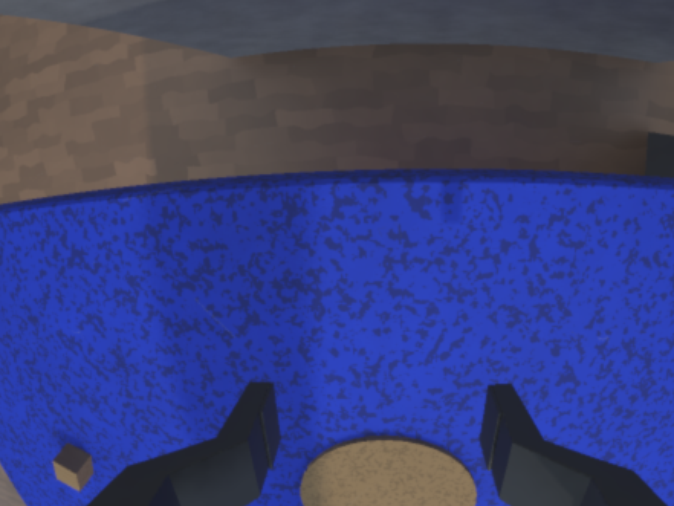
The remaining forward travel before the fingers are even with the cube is 3 inches.
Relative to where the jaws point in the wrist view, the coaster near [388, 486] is 4 inches down.
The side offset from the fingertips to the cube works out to 8 inches to the left.
